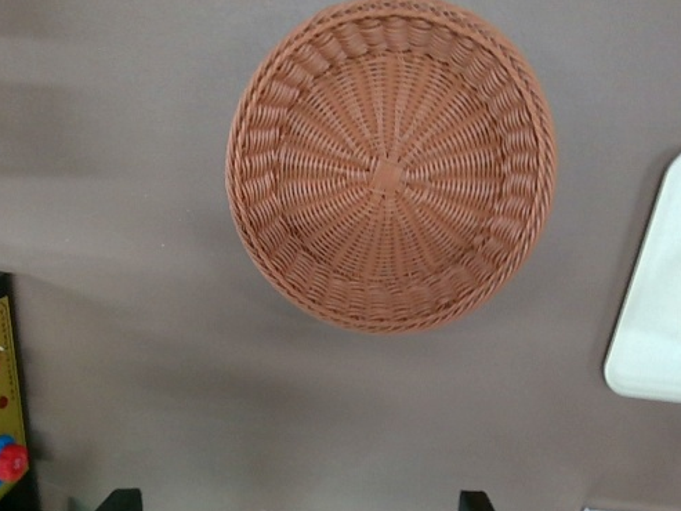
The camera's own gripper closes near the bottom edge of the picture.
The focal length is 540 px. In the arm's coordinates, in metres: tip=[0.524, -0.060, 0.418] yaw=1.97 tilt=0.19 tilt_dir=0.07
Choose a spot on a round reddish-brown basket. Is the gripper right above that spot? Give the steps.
Round reddish-brown basket: pixel (390, 162)
Going straight down, the gripper lands at: (354, 244)
Offset right in the picture ≈ 0.034 m
Offset up in the picture ≈ 0.081 m
Picture right, in the arm's axes = (cos(yaw), sin(yaw)) = (cos(1.97), sin(1.97)) = (-0.389, 0.921)
Picture up, in the arm's axes = (-sin(yaw), cos(yaw)) = (-0.921, -0.389)
Move = offset right × picture right + offset up × picture up = 0.034 × (-0.389, 0.921) + 0.081 × (-0.921, -0.389) = (-0.088, 0.000) m
Goal = tip + move = (0.524, -0.060) + (-0.088, 0.000) = (0.436, -0.060) m
Length of the move = √((-0.088)² + 0.000²) = 0.088 m
Lined up (within 0.02 m)? 0.088 ≥ 0.02, so no
